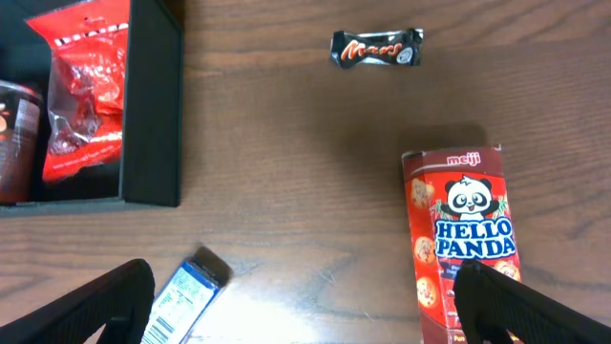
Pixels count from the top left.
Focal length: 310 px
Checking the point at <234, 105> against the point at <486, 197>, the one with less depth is the point at <486, 197>.
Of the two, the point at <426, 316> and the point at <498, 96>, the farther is the point at <498, 96>.
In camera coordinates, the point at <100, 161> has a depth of 26cm.
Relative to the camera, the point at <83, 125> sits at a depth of 25cm.
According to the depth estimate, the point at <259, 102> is 29cm from the camera.
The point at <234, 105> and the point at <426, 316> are 24cm apart.
